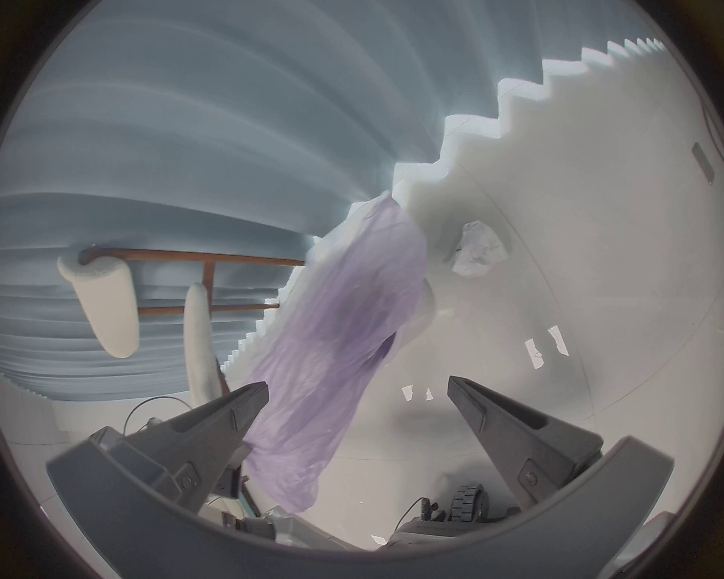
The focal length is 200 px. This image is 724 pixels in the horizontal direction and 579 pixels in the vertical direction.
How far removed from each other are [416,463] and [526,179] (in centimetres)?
83.5

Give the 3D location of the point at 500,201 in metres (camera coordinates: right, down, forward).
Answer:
(0.335, -0.217, 0.388)

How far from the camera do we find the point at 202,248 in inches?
16.35

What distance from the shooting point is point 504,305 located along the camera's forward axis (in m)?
0.383

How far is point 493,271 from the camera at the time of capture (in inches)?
15.86

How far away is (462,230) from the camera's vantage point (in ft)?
1.464

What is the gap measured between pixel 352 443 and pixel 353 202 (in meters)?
0.856

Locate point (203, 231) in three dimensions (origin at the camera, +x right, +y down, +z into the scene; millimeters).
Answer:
(-395, -148, 394)

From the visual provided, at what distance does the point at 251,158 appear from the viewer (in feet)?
1.044

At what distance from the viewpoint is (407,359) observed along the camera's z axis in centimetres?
52.0

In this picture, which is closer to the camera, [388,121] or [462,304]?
[388,121]

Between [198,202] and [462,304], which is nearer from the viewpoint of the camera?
[198,202]

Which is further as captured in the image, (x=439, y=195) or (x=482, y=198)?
(x=439, y=195)

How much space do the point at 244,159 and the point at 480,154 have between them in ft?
1.858

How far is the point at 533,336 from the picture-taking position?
0.338 meters

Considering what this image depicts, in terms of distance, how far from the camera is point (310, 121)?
0.275 metres

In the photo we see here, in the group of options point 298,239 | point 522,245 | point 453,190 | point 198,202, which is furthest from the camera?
point 298,239

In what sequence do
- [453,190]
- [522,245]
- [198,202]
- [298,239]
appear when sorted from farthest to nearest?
[298,239] → [453,190] → [522,245] → [198,202]

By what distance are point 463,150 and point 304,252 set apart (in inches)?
23.70

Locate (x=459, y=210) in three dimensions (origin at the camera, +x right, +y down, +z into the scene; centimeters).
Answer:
(25.1, -20.4, 44.9)

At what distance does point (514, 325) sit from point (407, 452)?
1.590 ft

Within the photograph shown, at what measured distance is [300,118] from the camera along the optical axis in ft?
0.852

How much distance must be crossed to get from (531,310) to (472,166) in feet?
1.267
